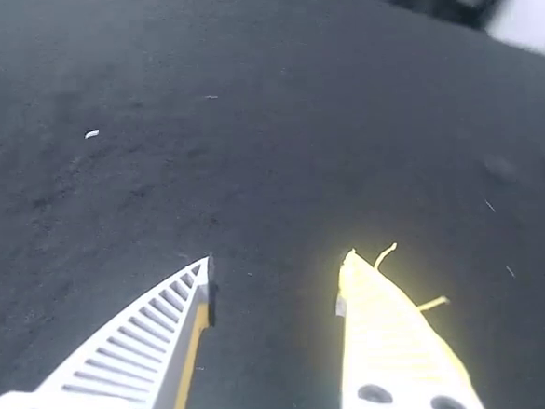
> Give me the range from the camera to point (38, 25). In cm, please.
26.0
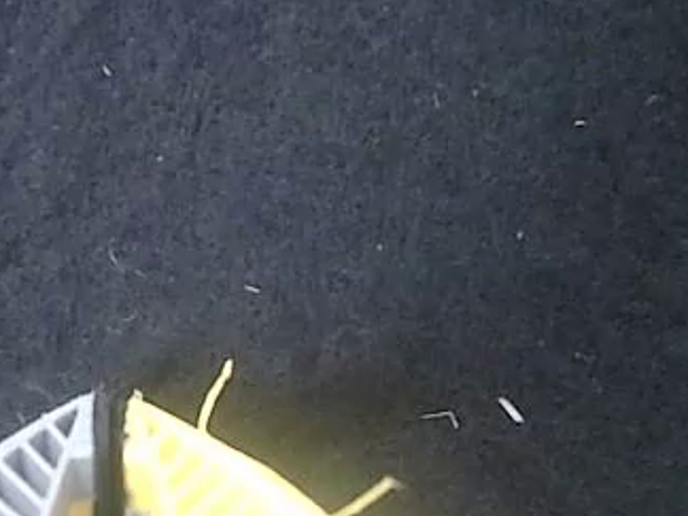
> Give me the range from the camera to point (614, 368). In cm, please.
14.3
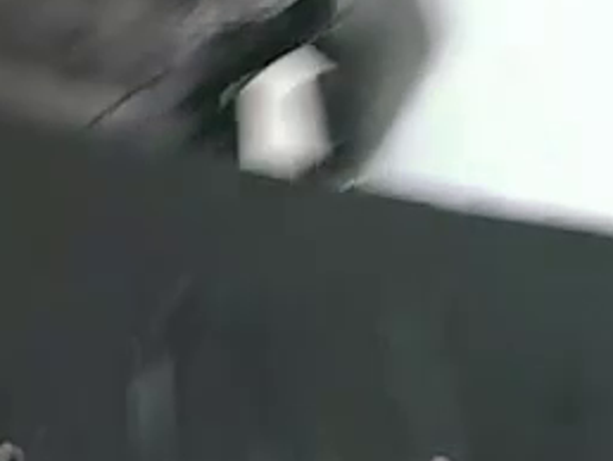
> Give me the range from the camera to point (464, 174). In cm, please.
134.3
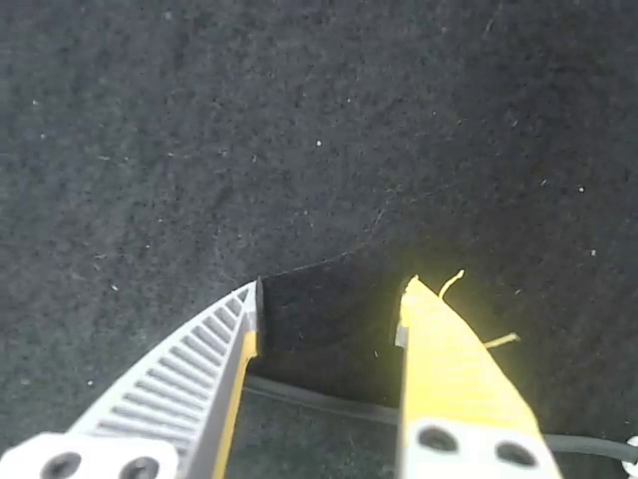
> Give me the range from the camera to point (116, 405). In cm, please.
8.1
